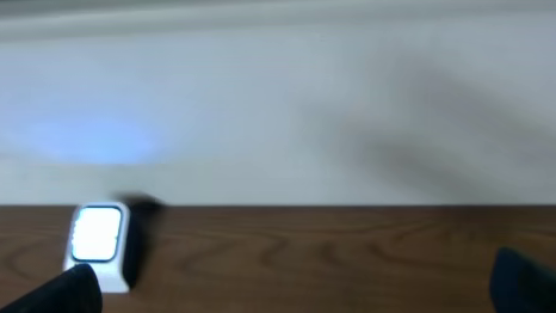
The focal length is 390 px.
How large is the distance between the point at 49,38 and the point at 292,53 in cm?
27.5

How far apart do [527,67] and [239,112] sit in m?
0.330

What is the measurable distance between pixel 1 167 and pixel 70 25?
0.360 meters

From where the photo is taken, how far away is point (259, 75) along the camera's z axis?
441 millimetres

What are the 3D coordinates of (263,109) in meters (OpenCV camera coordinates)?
(-0.018, -0.059, 0.482)

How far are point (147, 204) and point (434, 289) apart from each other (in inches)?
19.55

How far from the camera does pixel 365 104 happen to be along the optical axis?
18.18 inches

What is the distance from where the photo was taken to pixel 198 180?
2.052 feet

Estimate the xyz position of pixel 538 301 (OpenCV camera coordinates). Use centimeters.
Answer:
(5.2, 2.9, 7.6)

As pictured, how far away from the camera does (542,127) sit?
471 millimetres

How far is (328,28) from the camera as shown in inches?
15.23

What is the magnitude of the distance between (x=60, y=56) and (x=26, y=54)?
0.042 m

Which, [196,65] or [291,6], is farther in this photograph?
[196,65]

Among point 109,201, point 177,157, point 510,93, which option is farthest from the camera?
point 109,201

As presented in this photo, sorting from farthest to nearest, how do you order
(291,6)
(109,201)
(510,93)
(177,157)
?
1. (109,201)
2. (177,157)
3. (510,93)
4. (291,6)

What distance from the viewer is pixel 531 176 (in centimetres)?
54.8

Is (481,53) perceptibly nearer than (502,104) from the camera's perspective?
Yes

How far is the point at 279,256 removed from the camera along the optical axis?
628 mm

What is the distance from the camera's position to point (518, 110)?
0.453 metres

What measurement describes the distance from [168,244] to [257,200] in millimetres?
170

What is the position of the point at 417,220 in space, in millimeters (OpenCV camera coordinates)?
(230, 105, 637)

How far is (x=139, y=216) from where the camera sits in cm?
70.4

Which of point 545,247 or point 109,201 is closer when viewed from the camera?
point 545,247
